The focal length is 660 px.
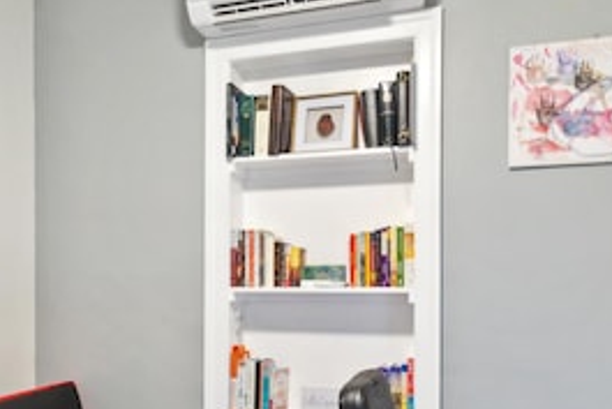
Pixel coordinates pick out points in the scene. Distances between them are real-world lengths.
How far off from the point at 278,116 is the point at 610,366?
1450mm

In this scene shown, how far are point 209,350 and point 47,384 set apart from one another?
785mm

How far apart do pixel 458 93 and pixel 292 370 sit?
119cm

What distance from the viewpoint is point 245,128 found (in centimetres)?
265

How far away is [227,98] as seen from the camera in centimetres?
265

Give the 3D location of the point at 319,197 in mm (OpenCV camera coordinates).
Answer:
(43, -14, 2699)

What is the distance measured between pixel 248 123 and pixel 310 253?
0.56 meters

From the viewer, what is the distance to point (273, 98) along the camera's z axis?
2.64 m

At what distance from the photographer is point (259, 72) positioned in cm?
280

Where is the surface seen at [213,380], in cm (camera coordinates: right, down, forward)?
(-37, 69, 250)

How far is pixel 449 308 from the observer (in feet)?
7.81

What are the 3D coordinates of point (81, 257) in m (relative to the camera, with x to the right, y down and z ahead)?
(-0.97, 0.23, 2.75)

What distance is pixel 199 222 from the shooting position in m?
2.63

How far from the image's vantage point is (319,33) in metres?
2.61

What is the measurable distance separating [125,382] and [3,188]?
960 mm

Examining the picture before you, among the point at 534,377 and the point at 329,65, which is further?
the point at 329,65

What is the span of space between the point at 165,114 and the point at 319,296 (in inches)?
38.3

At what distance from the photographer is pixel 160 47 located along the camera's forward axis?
278 cm

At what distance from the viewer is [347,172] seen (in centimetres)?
266
